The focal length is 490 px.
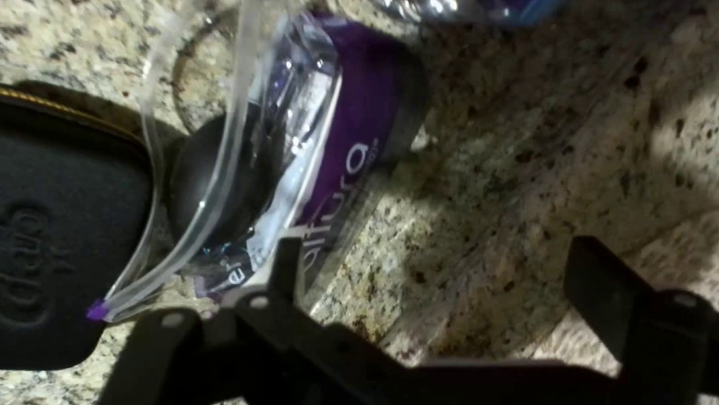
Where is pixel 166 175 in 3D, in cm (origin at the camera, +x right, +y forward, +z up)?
(-11.4, 28.5, 1.6)

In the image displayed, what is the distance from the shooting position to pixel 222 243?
27.5cm

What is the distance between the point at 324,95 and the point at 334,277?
16.9cm

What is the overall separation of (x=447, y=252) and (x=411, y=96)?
0.332 feet

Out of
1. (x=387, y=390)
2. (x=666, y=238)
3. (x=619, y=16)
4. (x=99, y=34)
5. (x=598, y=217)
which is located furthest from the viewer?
(x=619, y=16)

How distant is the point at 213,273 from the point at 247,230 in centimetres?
3.7

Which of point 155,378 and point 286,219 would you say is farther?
point 286,219

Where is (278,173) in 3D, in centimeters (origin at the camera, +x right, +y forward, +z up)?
(-4.6, 27.2, 1.6)

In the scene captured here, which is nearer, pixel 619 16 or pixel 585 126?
pixel 585 126

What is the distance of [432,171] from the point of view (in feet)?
1.206

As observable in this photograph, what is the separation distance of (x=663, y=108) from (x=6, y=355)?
1.196ft

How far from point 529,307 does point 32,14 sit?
30.8 centimetres

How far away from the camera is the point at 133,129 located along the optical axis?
0.916 feet

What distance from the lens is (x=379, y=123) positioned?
28.9 cm

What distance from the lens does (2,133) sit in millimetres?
208

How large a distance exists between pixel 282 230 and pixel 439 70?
0.163 meters

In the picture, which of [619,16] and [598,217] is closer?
[598,217]

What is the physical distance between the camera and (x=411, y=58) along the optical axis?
0.301 meters

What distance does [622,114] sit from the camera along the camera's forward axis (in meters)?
0.264

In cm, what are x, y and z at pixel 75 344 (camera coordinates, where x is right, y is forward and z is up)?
(-15.0, 25.3, -7.5)

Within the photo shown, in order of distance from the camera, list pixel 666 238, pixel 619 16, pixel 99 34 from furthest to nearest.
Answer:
1. pixel 619 16
2. pixel 666 238
3. pixel 99 34

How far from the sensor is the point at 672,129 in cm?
27.3

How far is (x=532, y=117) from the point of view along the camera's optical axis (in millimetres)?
326
